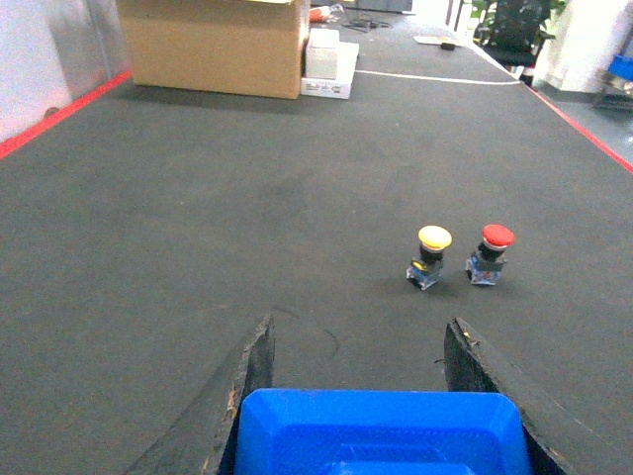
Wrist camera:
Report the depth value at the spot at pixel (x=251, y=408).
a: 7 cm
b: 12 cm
a
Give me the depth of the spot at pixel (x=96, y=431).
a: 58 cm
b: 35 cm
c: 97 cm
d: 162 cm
b
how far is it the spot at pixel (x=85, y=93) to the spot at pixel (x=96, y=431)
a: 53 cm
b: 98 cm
b
